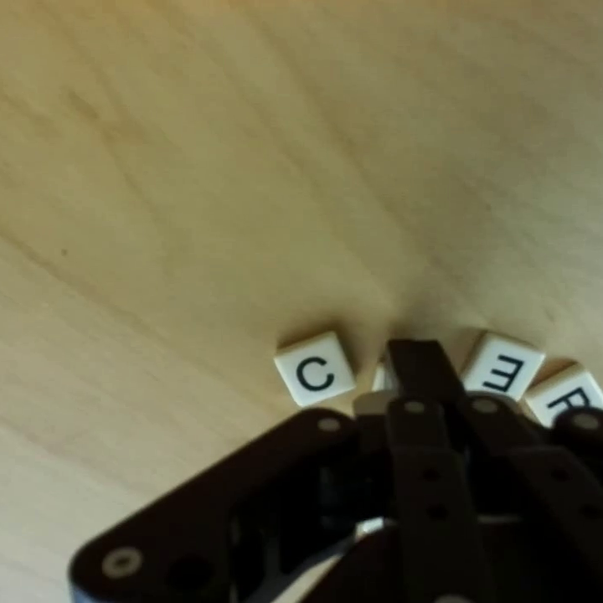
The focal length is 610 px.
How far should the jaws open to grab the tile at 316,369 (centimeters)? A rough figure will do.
2 cm
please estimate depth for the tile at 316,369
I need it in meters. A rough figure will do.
0.17 m
